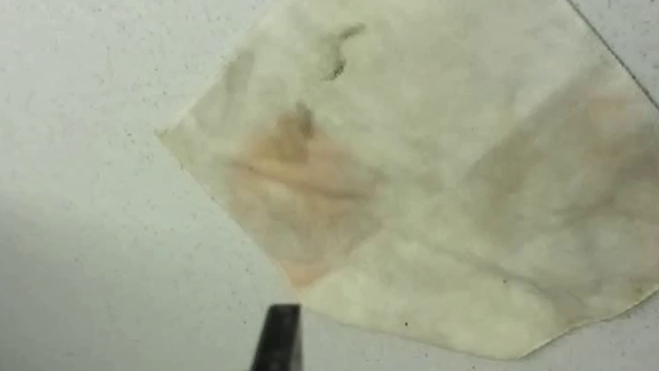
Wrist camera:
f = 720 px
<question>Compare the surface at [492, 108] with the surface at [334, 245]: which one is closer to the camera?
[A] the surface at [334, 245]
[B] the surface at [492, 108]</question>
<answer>B</answer>
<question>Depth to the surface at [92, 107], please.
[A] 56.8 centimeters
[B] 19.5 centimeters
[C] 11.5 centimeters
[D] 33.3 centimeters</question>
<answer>A</answer>
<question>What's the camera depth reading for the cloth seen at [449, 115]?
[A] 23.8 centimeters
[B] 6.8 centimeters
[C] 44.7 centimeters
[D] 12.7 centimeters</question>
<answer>C</answer>
